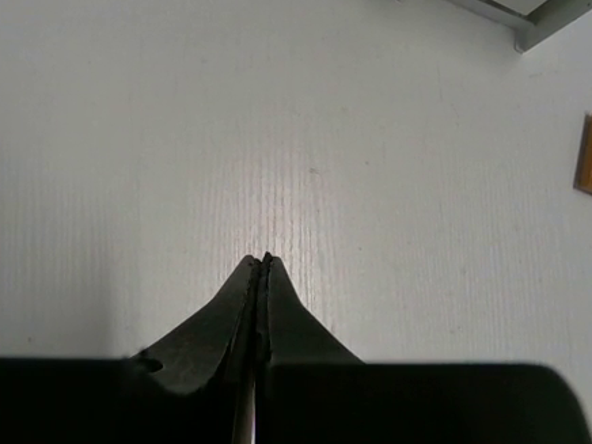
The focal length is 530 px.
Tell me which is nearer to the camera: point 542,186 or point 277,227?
point 277,227

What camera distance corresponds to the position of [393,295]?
34.6 centimetres

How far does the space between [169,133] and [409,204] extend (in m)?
0.163

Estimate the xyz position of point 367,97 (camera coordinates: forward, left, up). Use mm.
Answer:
(363, -49, 85)

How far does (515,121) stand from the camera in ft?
1.288

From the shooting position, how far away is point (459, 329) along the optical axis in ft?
1.164

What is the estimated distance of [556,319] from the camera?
1.234ft

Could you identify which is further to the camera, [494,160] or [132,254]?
[494,160]

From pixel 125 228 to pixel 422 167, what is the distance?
199 millimetres

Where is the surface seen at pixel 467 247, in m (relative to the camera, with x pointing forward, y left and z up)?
(0.366, -0.117, -0.017)

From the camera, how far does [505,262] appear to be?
37.2 cm

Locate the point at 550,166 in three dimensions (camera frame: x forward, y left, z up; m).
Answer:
(0.395, -0.188, 0.041)

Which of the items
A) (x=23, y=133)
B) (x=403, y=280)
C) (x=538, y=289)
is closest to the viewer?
(x=23, y=133)

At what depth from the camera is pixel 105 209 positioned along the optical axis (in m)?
0.306

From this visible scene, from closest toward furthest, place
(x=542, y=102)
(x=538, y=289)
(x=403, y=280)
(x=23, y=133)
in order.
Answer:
(x=23, y=133) → (x=403, y=280) → (x=538, y=289) → (x=542, y=102)

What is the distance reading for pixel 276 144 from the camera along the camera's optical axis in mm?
340

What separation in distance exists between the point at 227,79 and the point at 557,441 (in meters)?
0.329

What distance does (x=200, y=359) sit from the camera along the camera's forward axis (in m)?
0.080

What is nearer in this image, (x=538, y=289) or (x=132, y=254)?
(x=132, y=254)

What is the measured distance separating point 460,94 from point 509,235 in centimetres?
10.7

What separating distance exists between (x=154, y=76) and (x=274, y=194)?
4.12 inches

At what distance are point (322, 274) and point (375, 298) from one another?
38 millimetres

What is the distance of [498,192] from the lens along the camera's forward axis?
0.380 m
